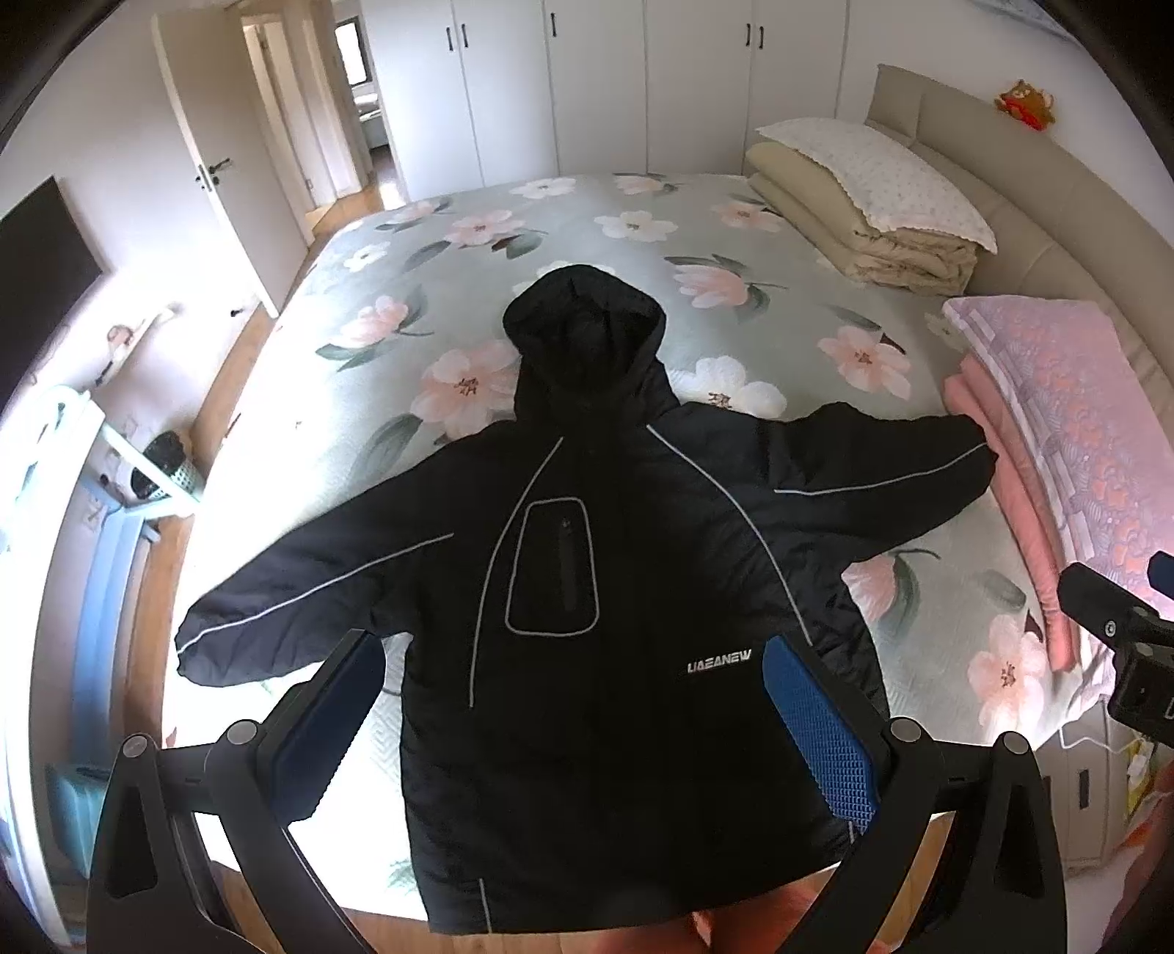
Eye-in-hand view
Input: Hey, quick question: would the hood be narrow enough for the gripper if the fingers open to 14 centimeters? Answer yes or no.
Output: no
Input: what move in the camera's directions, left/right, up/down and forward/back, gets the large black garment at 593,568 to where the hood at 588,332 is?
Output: 0.2 centimeters left; 35.4 centimeters up; 17.8 centimeters forward
